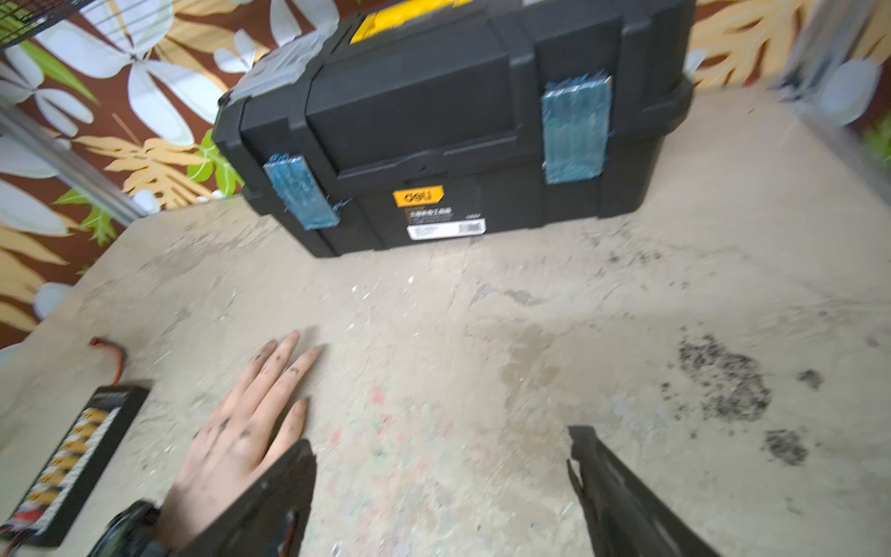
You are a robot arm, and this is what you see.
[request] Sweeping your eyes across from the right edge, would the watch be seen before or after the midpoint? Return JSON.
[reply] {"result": "after"}
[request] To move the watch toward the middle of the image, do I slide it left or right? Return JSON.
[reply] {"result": "right"}
